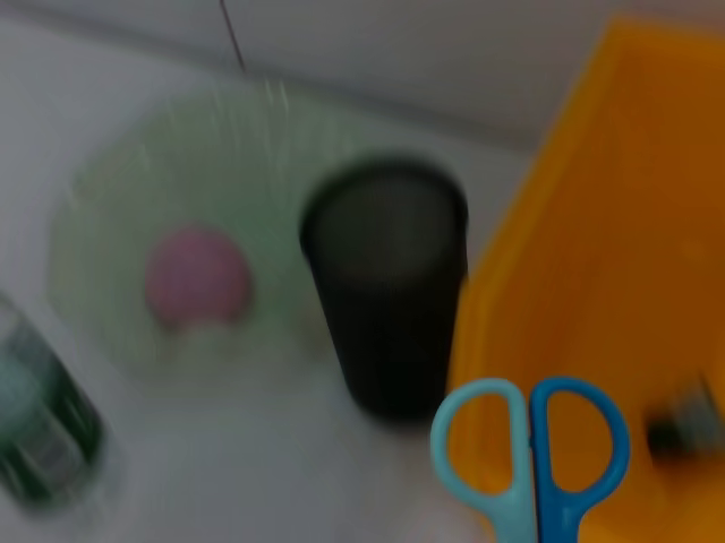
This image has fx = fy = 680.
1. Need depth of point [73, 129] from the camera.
about 750 mm
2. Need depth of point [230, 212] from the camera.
about 533 mm
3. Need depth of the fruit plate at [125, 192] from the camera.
about 652 mm
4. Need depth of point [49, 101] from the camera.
about 802 mm
